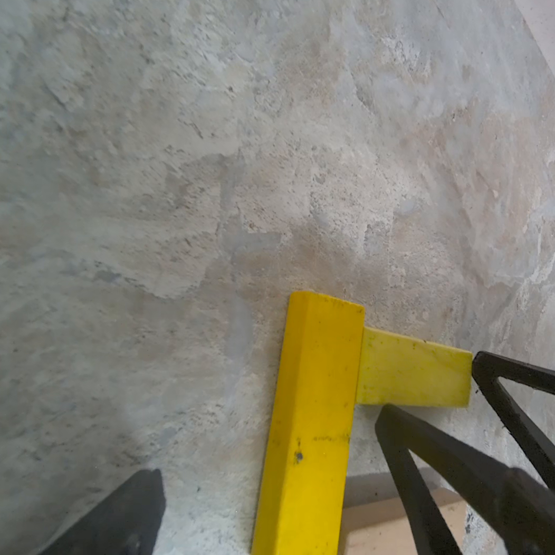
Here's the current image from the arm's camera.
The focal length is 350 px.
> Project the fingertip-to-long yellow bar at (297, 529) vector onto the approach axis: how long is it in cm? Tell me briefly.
Close to 0.8 cm.
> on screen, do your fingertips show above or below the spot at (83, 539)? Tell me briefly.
In the shot, the fingertips are above the spot at (83, 539).
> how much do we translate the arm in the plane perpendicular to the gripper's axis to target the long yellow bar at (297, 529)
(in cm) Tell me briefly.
Translate 1.1 cm to the left and 3.4 cm down.
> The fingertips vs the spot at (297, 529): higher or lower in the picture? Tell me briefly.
The fingertips are higher in the picture.
